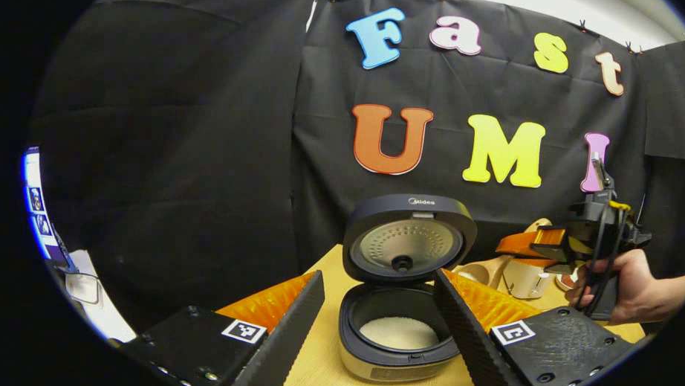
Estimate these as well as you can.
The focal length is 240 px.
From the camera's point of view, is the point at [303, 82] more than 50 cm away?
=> yes
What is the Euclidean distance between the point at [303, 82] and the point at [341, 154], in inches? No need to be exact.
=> 15 in
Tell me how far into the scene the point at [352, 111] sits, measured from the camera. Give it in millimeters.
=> 861 mm
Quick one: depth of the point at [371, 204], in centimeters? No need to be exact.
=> 32 cm
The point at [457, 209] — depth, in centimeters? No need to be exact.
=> 30 cm
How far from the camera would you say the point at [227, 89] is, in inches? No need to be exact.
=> 26 in
